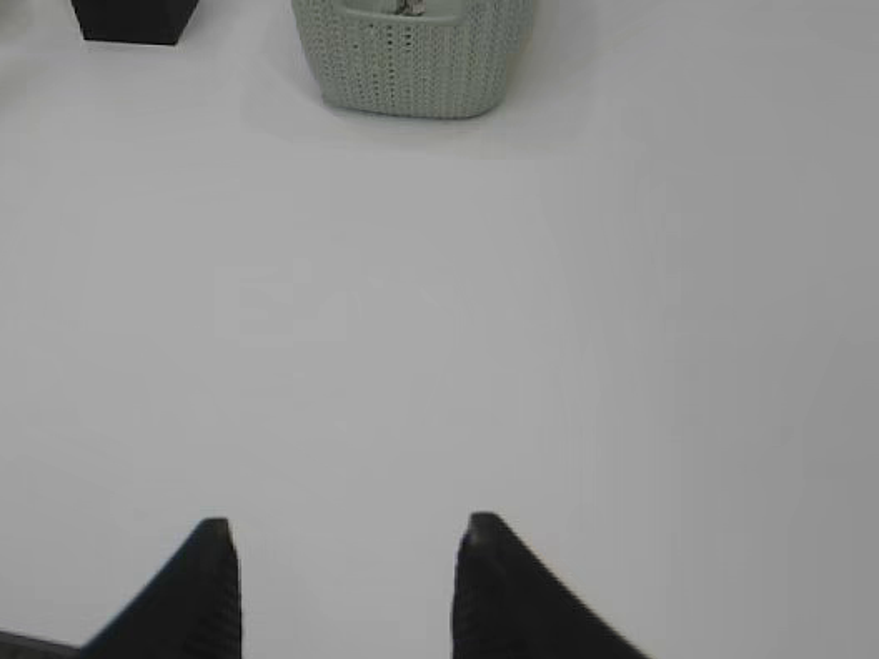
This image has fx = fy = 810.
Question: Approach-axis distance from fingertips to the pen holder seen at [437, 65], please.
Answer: 41.6 cm

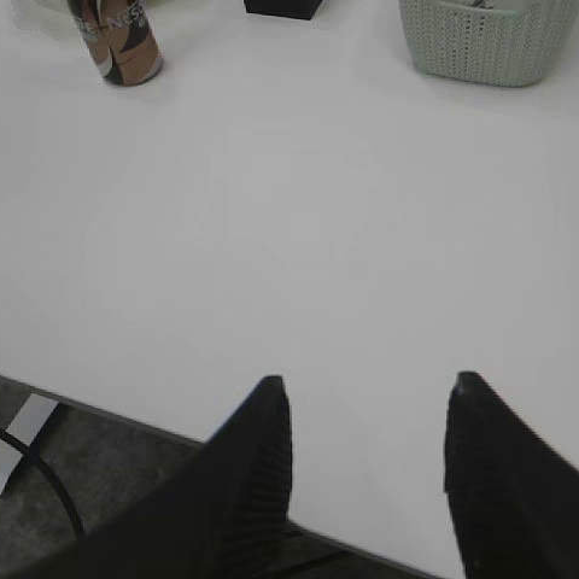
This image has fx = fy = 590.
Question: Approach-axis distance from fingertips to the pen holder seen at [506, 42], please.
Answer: 40.3 cm

